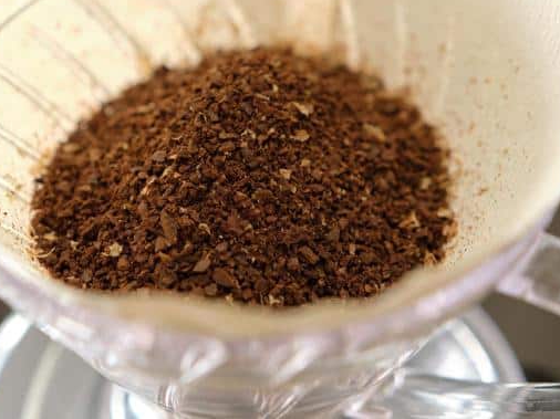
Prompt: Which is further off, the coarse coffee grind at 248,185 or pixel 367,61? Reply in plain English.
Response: I'd go with pixel 367,61.

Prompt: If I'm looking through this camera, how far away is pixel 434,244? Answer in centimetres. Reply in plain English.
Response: Pixel 434,244 sits about 23.2 cm away.

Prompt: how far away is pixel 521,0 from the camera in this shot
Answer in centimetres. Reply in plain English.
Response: Estimated at 23.7 cm.

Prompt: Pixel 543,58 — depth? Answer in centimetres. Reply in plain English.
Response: About 22.9 cm from the camera.

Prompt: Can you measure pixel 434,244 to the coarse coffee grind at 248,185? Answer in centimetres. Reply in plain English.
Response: roughly 3.2 cm

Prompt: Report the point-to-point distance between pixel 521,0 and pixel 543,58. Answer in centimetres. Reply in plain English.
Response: roughly 1.3 cm

